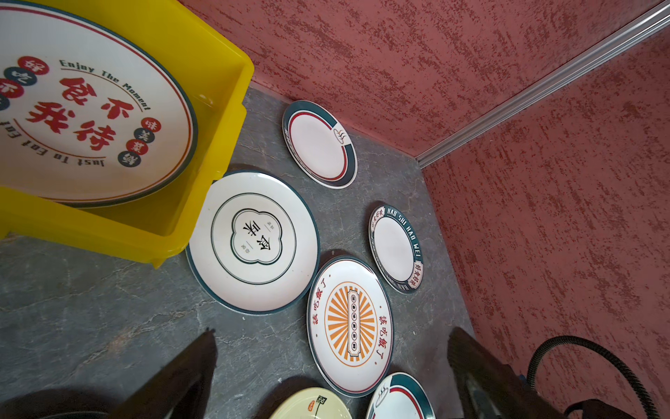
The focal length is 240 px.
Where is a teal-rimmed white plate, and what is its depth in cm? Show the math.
Position in the image: (252, 250)
Opposite edges: (232, 309), (281, 180)
Size in pixels = √((281 - 232)² + (309 - 180)²) = 138 px
Physical size ≈ 17.8 cm
Depth = focal length · physical size / size in pixels = 240 · 17.8 / 138 = 31.0 cm
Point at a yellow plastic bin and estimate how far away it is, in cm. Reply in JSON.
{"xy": [189, 45], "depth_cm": 27.3}
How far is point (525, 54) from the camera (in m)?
0.519
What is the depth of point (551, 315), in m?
0.574
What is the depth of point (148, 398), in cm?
6.3
